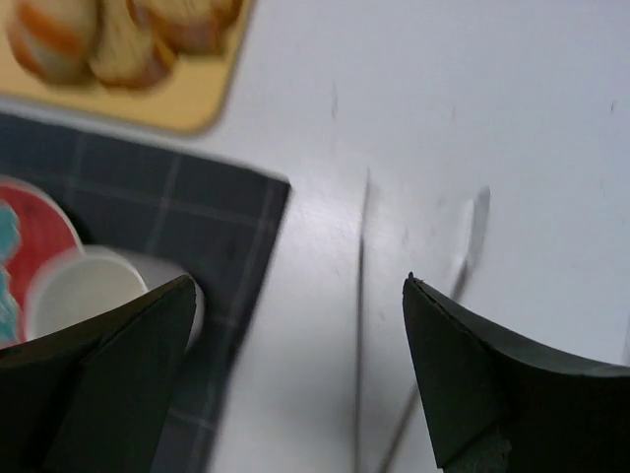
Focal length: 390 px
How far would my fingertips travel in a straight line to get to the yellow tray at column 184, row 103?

281 millimeters.

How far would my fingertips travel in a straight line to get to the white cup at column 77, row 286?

169 millimeters.

